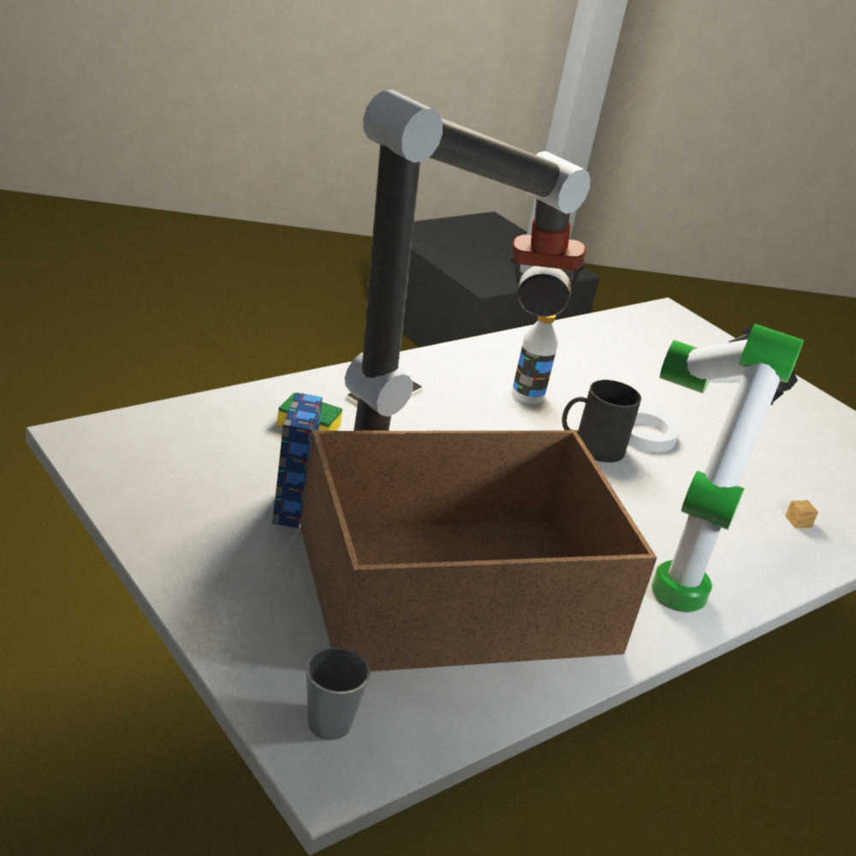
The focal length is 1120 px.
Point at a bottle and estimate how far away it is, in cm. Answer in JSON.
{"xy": [536, 362], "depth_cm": 203.0}
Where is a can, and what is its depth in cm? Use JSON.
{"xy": [544, 291], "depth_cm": 182.2}
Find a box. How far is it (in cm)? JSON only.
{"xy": [295, 458], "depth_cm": 158.8}
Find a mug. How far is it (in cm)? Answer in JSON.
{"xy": [606, 419], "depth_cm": 190.1}
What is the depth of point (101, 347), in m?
3.407
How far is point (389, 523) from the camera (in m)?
1.685
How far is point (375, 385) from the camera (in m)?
1.624
